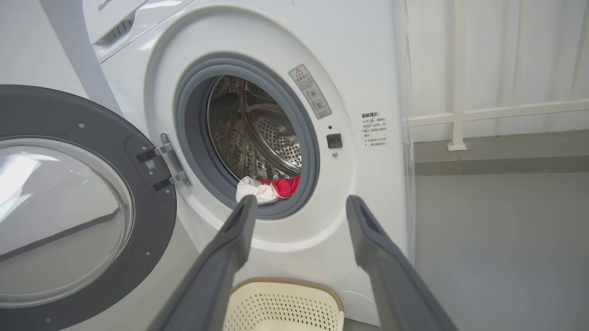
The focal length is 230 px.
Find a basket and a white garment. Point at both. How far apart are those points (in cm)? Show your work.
Basket: at (274, 304), depth ≈ 52.9 cm
White garment: at (250, 186), depth ≈ 52.2 cm
Offset across the image ≈ 28.2 cm
Depth offset = 52.9 − 52.2 = 0.7 cm
Total distance = √(offset across the image² + depth offset²) = √(28.2² + 0.7²) = 28.2 cm
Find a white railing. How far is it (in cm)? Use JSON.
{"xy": [522, 111], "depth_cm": 83.0}
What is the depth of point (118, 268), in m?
0.45
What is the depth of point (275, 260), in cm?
50.3
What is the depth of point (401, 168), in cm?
29.8
